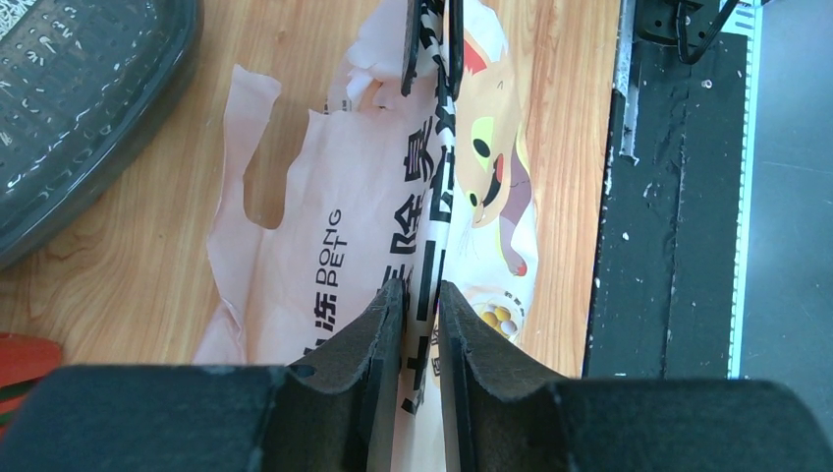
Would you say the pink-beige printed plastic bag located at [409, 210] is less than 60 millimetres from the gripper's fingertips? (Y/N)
Y
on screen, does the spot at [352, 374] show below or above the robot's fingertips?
below
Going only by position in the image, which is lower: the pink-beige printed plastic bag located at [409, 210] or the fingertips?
the fingertips
